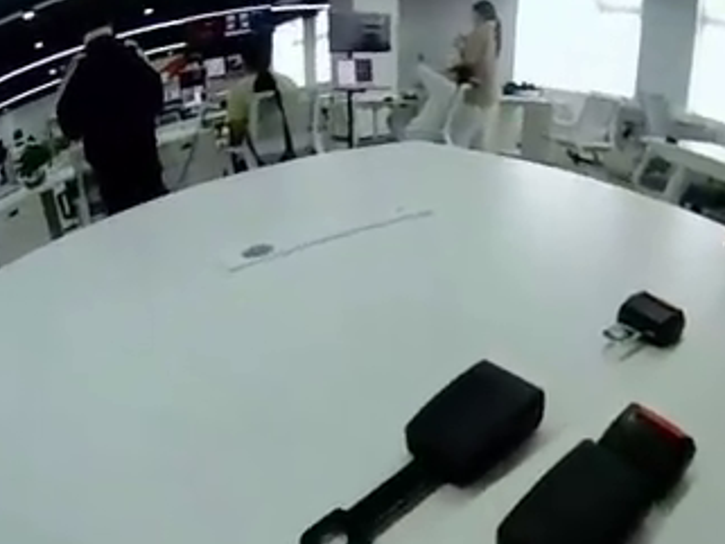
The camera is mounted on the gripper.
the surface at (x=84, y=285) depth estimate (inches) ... 21.4
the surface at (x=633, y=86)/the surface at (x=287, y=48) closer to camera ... surface at (x=633, y=86)
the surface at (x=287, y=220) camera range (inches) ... 25.4
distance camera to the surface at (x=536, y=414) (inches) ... 10.0
